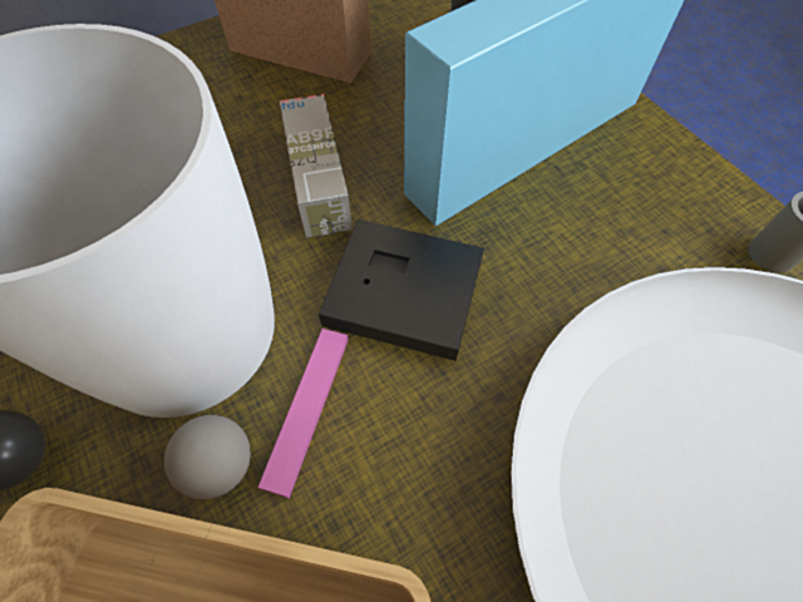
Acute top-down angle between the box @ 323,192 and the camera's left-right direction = 77°
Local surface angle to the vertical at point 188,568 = 90°
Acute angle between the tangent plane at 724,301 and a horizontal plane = 38°
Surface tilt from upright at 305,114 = 90°
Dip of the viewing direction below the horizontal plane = 60°
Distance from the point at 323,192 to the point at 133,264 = 17.8 cm
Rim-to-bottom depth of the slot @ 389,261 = 0.5 cm
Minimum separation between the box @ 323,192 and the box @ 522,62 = 4.4 cm
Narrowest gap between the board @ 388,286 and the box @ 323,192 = 0.6 cm
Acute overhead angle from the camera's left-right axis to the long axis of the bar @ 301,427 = 74°
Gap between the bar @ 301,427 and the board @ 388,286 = 0.5 cm
